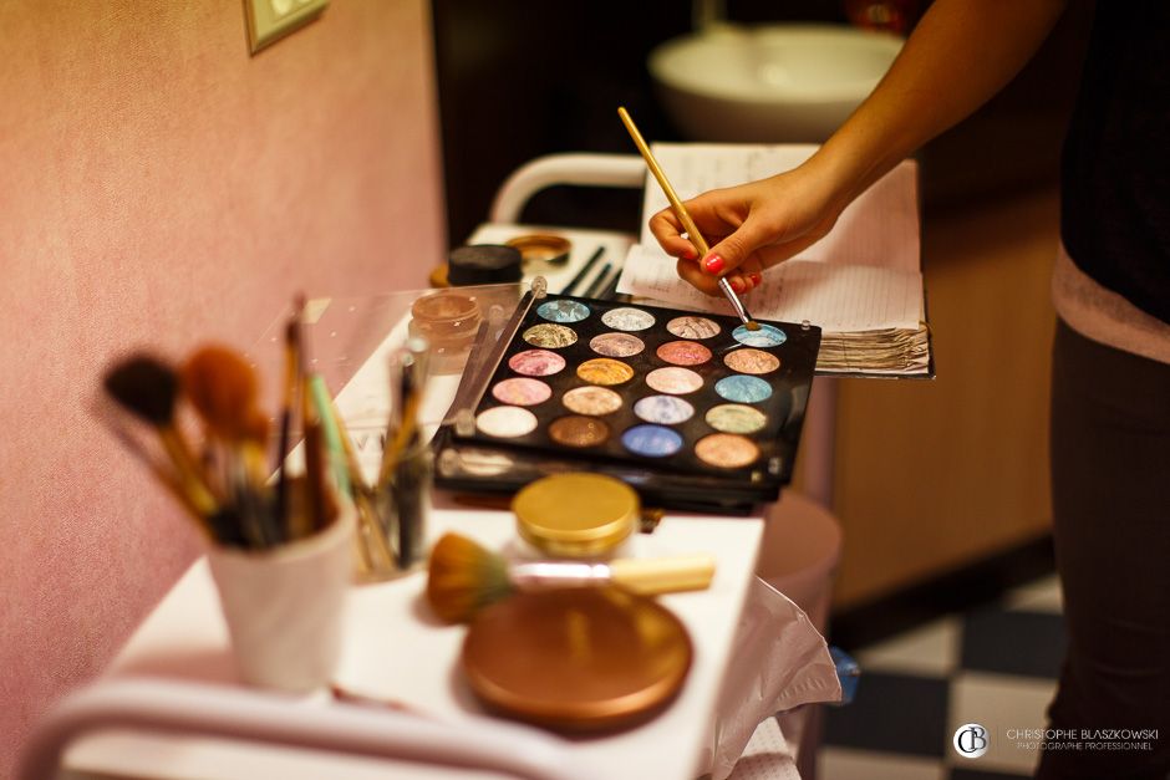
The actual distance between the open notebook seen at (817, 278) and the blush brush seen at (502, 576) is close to 16.1 inches.
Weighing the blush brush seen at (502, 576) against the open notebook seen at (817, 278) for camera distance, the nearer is the blush brush.
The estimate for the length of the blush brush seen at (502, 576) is 5.8 inches.
